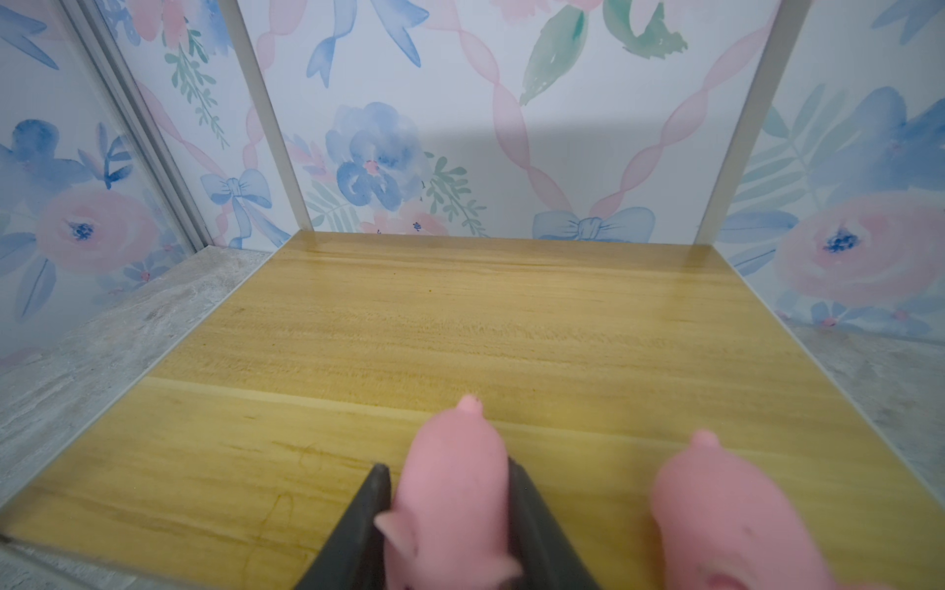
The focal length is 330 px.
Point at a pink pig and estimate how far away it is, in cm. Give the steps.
Position in the image: (457, 509)
Endpoints: (391, 503), (507, 489)
Size in the image = √((507 − 391)² + (503 − 489)²) = 117 px
True size ≈ 2.8 cm
Distance from the camera = focal length × true size ÷ size in the image = 330 × 2.8 ÷ 117 = 7.9 cm
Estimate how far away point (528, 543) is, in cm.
6.9
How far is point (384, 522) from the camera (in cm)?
7.3
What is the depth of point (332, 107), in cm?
44.4
